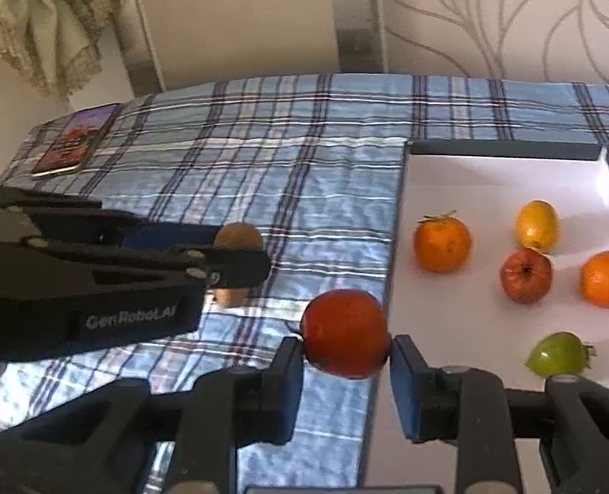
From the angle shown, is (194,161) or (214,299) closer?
(214,299)

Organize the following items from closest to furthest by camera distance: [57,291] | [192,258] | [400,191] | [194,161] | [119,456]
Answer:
[119,456], [57,291], [192,258], [400,191], [194,161]

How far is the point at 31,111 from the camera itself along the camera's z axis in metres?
0.681

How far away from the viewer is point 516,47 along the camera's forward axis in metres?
0.613

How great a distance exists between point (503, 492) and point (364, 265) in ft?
0.983

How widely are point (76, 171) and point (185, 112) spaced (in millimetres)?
148

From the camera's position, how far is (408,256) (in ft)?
1.135

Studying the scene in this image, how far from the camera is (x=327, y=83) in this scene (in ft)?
1.805

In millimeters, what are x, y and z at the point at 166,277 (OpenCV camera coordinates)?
(-43, 10, 156)

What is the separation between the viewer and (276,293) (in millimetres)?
347

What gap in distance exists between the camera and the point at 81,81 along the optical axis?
0.664 m

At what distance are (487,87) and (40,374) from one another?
506 mm

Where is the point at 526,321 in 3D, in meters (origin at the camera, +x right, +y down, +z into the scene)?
(0.133, 0.046, 0.285)

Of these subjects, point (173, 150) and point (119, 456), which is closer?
point (119, 456)

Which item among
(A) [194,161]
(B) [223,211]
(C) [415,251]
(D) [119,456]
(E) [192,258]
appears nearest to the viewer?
(D) [119,456]

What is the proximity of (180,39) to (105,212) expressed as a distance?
1.819 ft

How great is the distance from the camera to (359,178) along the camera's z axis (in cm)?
43.7

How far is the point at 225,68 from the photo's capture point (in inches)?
27.25

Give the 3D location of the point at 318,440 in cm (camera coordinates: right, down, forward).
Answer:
(0.6, 10.1, 25.1)

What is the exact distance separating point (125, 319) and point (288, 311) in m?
0.201

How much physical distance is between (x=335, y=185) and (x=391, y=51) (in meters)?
0.337

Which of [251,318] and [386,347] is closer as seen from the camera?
[386,347]

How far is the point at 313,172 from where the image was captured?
0.455 meters
